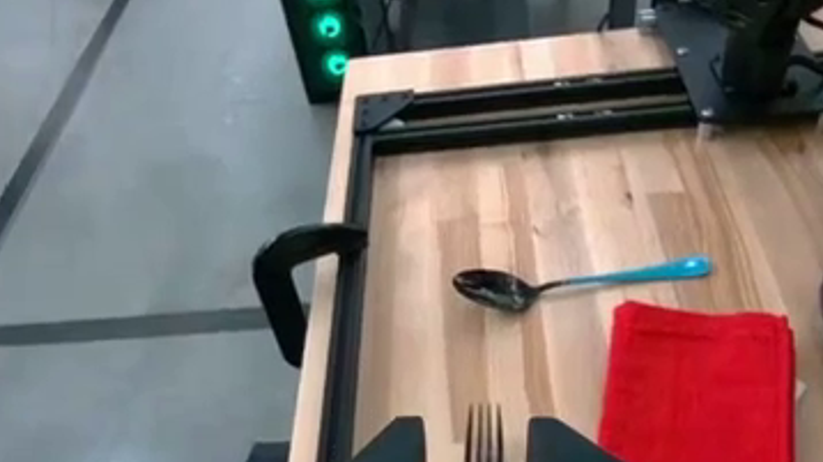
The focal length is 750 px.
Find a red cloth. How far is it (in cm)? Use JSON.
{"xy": [702, 368], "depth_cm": 50.8}
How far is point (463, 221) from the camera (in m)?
0.653
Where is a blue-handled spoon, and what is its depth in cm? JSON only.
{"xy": [493, 288], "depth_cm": 57.0}
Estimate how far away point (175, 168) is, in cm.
225.8
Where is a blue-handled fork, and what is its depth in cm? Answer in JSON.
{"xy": [483, 424], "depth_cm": 51.5}
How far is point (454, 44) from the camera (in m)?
2.371
